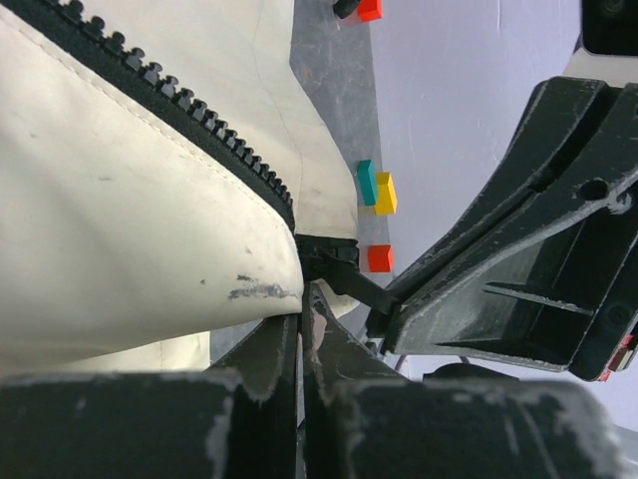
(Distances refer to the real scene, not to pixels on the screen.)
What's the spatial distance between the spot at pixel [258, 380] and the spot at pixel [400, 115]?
23.7 inches
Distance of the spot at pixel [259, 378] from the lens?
2.9 inches
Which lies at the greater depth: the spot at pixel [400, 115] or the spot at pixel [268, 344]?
the spot at pixel [400, 115]
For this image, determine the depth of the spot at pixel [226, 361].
3.2 inches
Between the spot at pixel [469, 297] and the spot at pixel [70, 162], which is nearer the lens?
the spot at pixel [70, 162]
